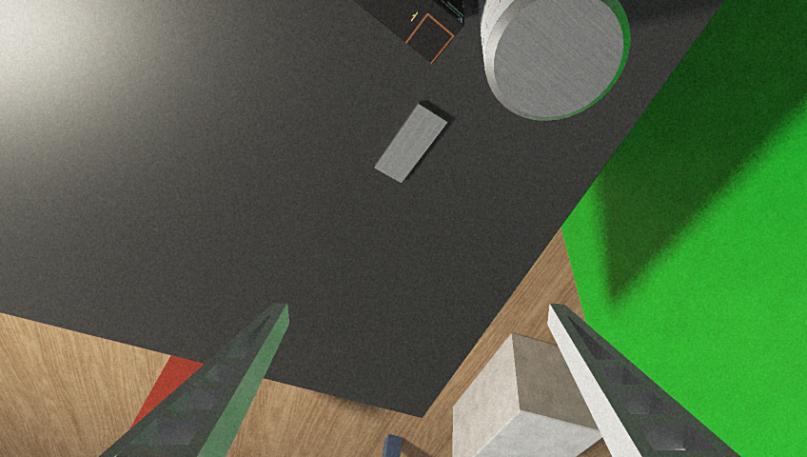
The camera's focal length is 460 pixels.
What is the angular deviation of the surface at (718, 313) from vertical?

around 0°

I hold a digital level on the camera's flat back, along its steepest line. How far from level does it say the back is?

around 40°

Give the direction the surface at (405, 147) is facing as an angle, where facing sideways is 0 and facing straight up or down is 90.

around 90°

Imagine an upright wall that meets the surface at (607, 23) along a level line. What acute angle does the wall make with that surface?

around 90°

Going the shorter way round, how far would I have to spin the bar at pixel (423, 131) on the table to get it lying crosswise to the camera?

around 58°

